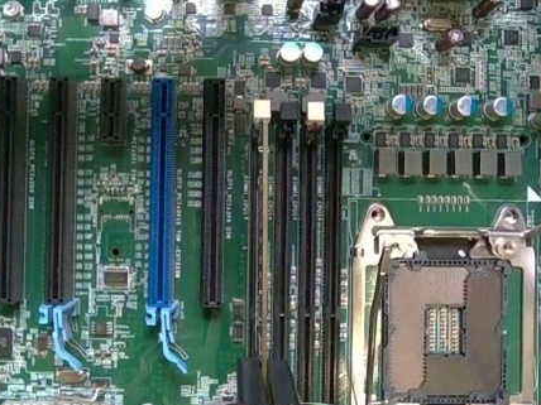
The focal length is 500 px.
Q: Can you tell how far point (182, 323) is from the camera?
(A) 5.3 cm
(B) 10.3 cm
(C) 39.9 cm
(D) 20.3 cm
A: (D)
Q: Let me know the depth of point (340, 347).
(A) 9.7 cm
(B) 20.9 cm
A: (B)
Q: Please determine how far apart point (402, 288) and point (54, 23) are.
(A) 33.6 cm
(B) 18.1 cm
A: (B)
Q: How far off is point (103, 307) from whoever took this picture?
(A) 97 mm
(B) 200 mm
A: (B)
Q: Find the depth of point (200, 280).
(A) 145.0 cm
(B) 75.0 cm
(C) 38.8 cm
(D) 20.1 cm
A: (D)
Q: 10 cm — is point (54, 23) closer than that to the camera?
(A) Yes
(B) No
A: (B)
